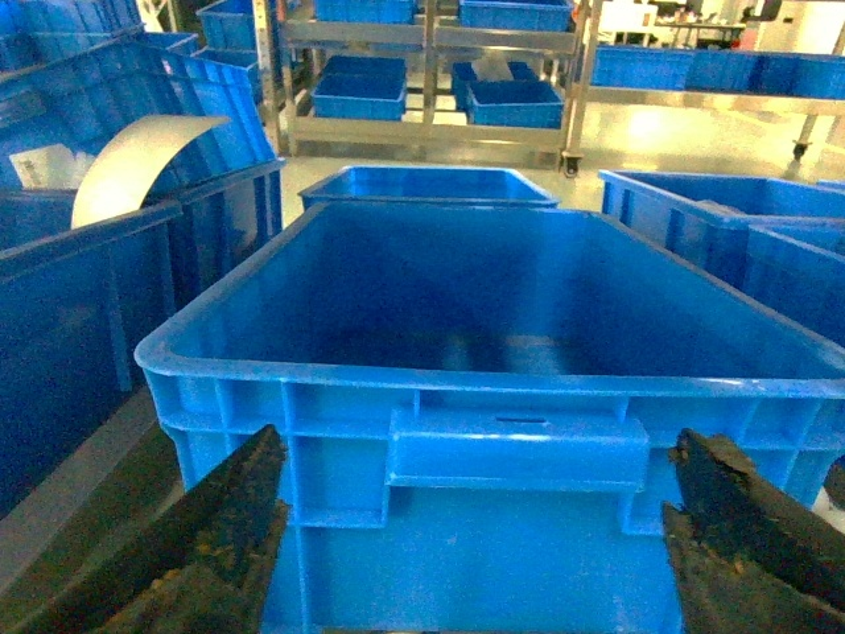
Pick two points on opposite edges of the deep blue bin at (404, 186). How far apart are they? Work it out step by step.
True span ≈ 33.6 cm
Opposite edges: (310, 187), (536, 185)
Apparent span = √((536 - 310)² + (187 - 185)²) = 226 px
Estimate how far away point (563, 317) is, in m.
0.641
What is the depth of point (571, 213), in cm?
59.9
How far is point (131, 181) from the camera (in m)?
0.517
